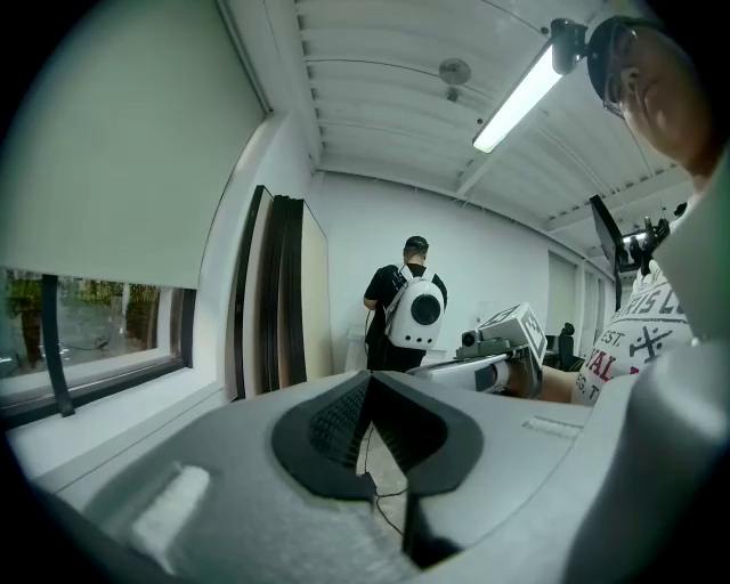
Tell me how far into the scene the surface at (253, 252) sits, measured from the camera. ~41.0 in
What is the distance between the surface at (431, 164) and the surface at (224, 374), measured point to point? ~121.3 in
Distance to the surface at (351, 266) exceeds distance to the surface at (249, 224) by how much? ~42.7 in
Give the depth of the surface at (468, 357) relative to the camera. ~7.4 in
